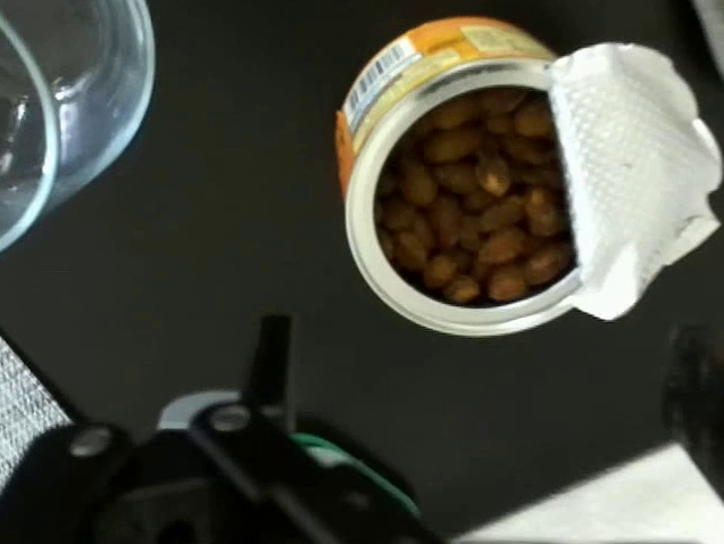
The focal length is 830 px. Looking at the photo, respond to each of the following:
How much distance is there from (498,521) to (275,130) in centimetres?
20.9

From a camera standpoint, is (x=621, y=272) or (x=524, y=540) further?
(x=524, y=540)

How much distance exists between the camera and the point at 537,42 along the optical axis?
9.98 inches

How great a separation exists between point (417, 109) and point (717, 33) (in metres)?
0.12

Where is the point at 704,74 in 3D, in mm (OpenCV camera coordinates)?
(115, -67, 287)

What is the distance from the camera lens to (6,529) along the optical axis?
0.09 meters

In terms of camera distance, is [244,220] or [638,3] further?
[244,220]

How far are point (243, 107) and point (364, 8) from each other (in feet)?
0.17

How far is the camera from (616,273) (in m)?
0.24

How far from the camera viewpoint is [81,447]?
0.354ft

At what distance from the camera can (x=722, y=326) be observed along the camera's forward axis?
339 millimetres

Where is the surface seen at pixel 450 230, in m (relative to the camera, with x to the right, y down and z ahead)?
(0.027, -0.013, 0.256)

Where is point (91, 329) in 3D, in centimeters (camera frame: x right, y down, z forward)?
(-10.4, 2.2, 31.5)

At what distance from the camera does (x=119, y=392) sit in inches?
12.99

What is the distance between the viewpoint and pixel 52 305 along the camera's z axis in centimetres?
30.9

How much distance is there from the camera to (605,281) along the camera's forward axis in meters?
0.24

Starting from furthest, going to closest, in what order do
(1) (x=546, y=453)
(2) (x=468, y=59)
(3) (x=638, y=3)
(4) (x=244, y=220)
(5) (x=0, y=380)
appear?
(1) (x=546, y=453)
(5) (x=0, y=380)
(4) (x=244, y=220)
(3) (x=638, y=3)
(2) (x=468, y=59)

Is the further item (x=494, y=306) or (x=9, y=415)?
(x=9, y=415)

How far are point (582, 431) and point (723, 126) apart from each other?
0.14 meters

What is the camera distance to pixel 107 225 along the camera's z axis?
0.30 meters

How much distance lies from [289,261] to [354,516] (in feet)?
0.73

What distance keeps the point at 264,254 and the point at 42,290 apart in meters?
0.08

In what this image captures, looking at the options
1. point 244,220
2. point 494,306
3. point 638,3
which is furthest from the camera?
point 244,220
